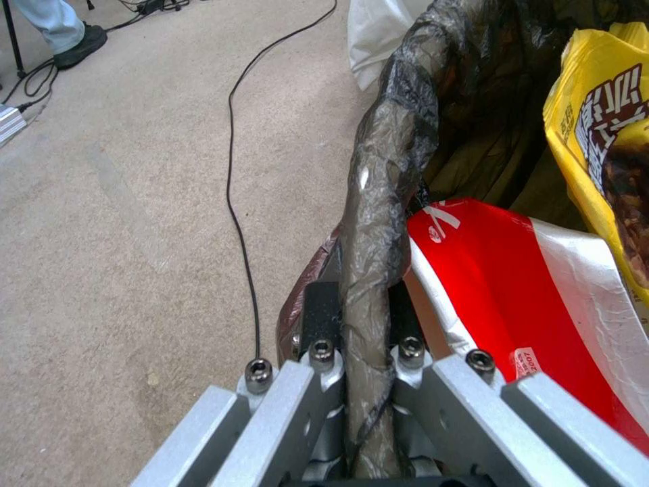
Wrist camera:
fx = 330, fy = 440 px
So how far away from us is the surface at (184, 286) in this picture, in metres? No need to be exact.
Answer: Roughly 0.54 metres.
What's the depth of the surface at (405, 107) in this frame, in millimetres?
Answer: The camera is 151 millimetres from the surface at (405, 107).
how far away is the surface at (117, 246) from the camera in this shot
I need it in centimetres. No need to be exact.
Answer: About 62 centimetres.
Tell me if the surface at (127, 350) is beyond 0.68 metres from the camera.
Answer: No.
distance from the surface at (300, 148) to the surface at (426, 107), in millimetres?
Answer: Looks like 554 millimetres.
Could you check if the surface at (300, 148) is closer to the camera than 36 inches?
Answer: Yes.
